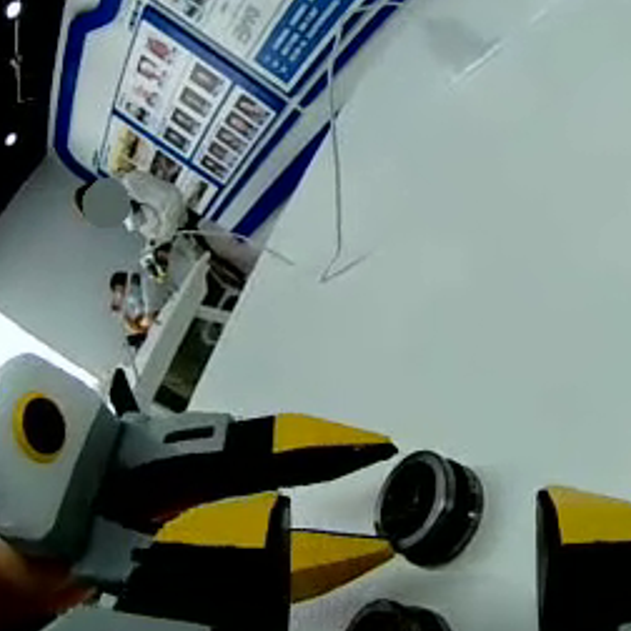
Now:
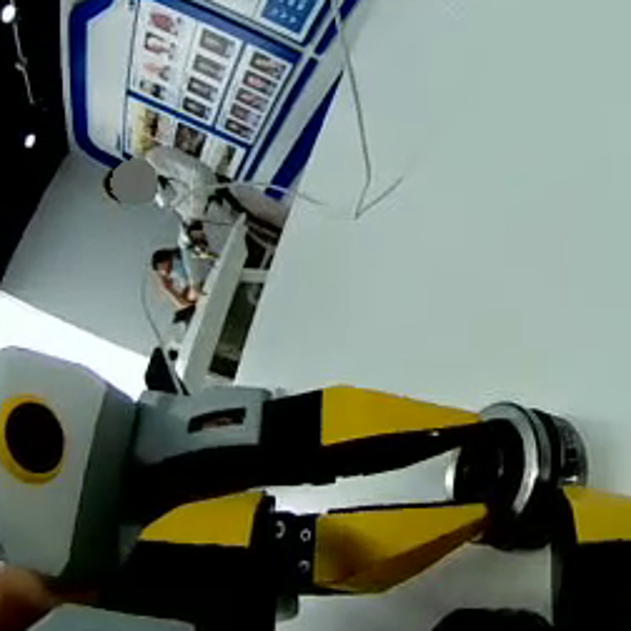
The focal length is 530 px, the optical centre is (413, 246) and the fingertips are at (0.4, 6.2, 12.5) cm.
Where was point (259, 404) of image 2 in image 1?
[225, 425]
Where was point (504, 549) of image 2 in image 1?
[419, 564]
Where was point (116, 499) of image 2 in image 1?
[97, 491]
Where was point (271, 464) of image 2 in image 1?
[231, 471]
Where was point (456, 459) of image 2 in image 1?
[384, 490]
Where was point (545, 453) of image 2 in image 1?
[451, 489]
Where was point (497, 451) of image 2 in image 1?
[415, 486]
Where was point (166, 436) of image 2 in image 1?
[145, 445]
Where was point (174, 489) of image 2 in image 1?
[148, 490]
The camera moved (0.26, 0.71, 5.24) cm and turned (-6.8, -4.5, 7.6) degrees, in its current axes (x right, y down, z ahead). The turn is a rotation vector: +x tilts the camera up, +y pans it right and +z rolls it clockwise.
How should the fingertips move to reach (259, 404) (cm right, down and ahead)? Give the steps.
Same point in image 1: (225, 425)
Lens distortion: too large to triangulate
Depth ≈ 16.3 cm
Right of the camera ≈ -5.1 cm
Down from the camera ≈ 5.2 cm
From the fingertips = (right, down, depth) - fingertips = (-5.1, 5.2, 16.3) - (0.4, 6.2, 12.5) = (-5.5, -1.0, 3.8) cm
If I closed now, would that point be between the fingertips? no
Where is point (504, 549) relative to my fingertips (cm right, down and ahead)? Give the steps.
Same point in image 1: (419, 564)
Lens distortion: too large to triangulate
Depth ≈ 13.1 cm
Right of the camera ≈ 2.6 cm
Down from the camera ≈ 8.6 cm
From the fingertips = (right, down, depth) - fingertips = (2.6, 8.6, 13.1) - (0.4, 6.2, 12.5) = (2.2, 2.4, 0.6) cm
If I closed now, would that point be between the fingertips? no
